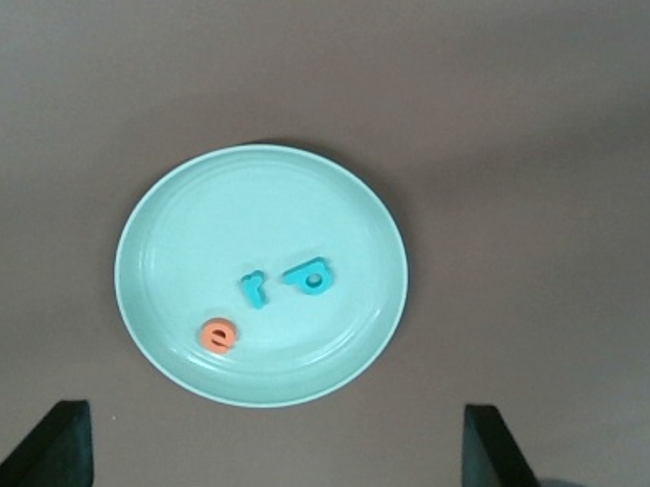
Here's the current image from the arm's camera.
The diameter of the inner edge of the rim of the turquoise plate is 7.4 inches.
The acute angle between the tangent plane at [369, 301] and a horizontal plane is 22°.
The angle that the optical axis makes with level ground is 67°.
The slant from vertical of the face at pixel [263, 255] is 90°.
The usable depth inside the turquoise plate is 0.7 inches.
